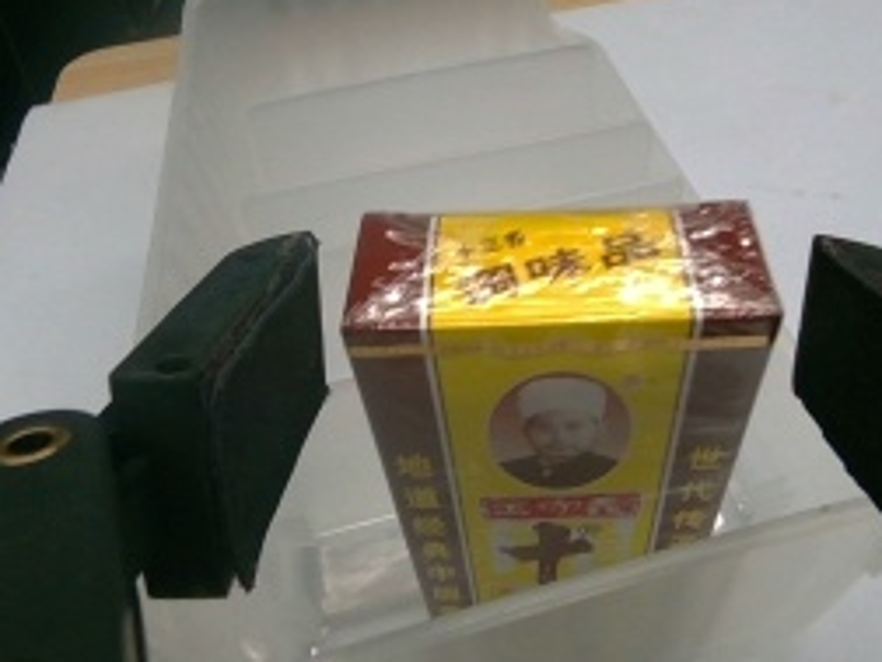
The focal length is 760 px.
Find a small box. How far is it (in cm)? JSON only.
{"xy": [558, 334], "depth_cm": 10.3}
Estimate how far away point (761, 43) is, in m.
0.378
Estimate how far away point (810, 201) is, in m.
0.295
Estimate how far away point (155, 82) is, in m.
0.415
